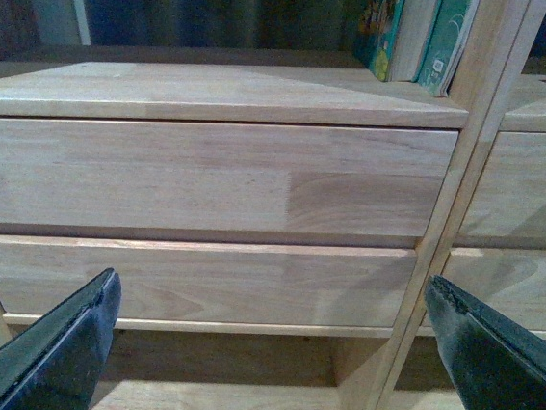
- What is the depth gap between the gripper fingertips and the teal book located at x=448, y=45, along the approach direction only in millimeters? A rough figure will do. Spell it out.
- Three hundred forty-nine millimetres
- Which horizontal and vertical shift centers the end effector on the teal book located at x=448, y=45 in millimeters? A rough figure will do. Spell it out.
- Two hundred eleven millimetres right, fifteen millimetres up
